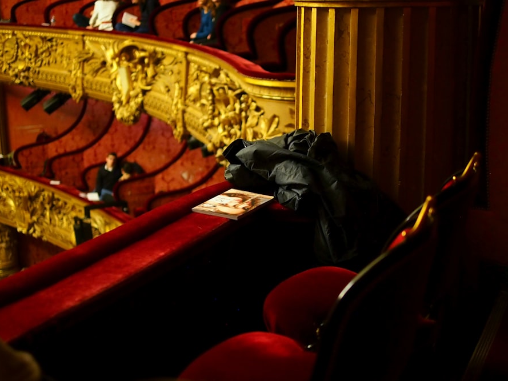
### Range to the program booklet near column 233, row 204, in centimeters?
344.2 cm

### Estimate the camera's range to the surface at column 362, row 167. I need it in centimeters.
376.0 cm

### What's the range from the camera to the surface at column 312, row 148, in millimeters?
3614 mm

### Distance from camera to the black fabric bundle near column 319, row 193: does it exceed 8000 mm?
Nope

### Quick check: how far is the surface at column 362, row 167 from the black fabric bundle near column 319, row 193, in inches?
12.6 in

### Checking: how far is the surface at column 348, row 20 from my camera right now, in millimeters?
3680 mm

